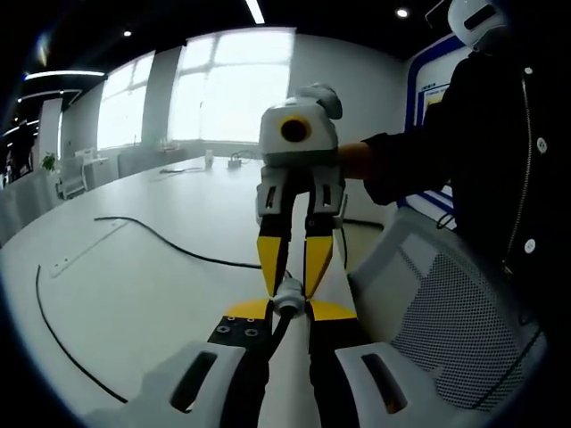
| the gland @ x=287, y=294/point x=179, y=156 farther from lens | point x=179, y=156 |
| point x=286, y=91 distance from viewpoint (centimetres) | 194.7 |
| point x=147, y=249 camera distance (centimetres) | 31.1 |
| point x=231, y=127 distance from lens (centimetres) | 220.3 |
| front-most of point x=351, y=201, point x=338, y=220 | point x=338, y=220 |
